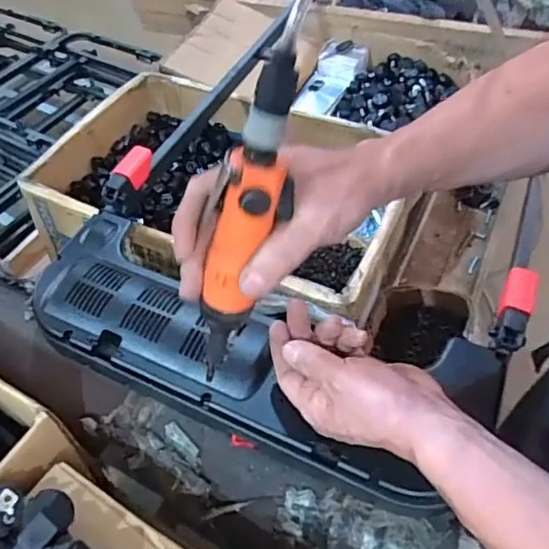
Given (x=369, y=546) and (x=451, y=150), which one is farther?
(x=369, y=546)

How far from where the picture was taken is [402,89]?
3.408 ft

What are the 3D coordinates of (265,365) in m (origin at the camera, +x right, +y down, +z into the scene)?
(-0.009, 0.085, 0.549)

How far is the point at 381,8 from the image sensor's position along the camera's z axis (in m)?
1.09

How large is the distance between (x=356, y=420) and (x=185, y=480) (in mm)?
182

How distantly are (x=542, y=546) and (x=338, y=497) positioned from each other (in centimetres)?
18.0

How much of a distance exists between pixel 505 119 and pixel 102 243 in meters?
0.45

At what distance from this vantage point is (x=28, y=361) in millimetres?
609

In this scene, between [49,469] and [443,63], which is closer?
[49,469]

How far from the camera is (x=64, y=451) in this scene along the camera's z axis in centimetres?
49.5

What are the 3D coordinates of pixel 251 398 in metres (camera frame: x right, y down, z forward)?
(-0.022, 0.111, 0.524)

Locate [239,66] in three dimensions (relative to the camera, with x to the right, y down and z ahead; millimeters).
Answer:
(-57, -337, 878)

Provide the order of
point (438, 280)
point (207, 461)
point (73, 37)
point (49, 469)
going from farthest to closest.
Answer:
1. point (73, 37)
2. point (438, 280)
3. point (207, 461)
4. point (49, 469)

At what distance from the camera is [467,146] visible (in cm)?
41.7

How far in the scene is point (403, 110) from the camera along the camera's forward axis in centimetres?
100.4

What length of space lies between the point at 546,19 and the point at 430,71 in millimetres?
234

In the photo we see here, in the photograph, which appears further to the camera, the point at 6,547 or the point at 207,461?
the point at 207,461

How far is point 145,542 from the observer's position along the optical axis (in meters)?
0.44

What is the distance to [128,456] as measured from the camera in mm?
567

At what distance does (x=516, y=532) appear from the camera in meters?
0.39

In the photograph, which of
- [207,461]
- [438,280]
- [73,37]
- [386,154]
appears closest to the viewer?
[386,154]

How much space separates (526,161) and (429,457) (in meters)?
0.23

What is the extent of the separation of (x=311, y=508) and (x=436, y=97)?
0.79 meters
